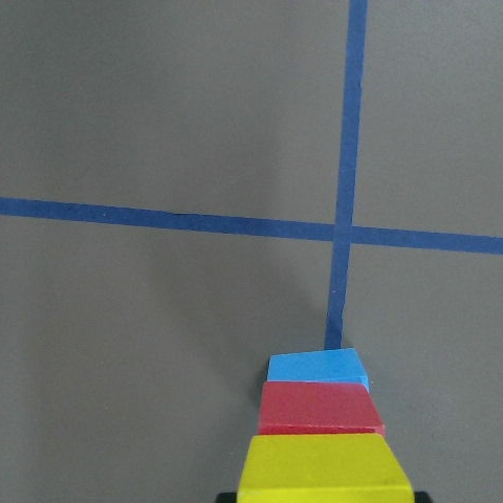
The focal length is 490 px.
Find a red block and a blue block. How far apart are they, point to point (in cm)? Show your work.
Red block: at (299, 408), depth ≈ 20.9 cm
Blue block: at (333, 366), depth ≈ 26.0 cm
Offset across the image ≈ 2.1 cm
Depth offset = 26.0 - 20.9 = 5.1 cm
Total distance = sqrt(offset across the image^2 + depth offset^2) = sqrt(2.1^2 + 5.1^2) = 5.5 cm
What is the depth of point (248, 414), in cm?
29.0
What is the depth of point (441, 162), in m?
0.277
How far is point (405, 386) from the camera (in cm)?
28.9
